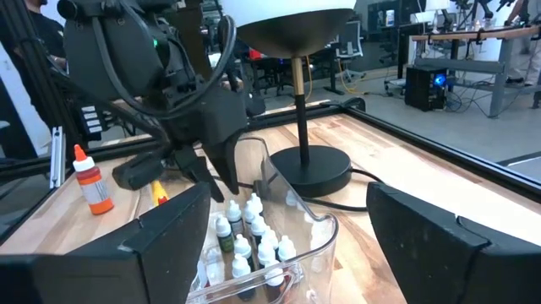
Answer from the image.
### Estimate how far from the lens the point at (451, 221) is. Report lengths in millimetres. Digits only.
74

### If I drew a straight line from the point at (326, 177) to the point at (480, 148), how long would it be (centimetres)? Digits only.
248.6

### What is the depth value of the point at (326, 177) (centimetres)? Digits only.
42.6

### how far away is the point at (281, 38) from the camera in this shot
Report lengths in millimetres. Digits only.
356

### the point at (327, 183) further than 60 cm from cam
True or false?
false

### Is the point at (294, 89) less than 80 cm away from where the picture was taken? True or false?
true

